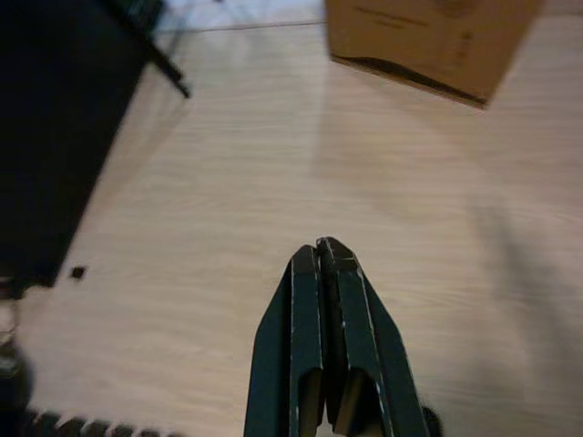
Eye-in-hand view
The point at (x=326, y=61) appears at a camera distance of 99.0 centimetres.
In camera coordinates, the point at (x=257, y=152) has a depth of 90.3 centimetres.
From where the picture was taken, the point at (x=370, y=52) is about 88.8 centimetres away.
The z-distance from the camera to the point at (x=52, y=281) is 85.9 centimetres.
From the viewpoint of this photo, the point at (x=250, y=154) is 90.4 centimetres away.
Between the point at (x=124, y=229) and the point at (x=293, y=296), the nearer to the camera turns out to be the point at (x=293, y=296).
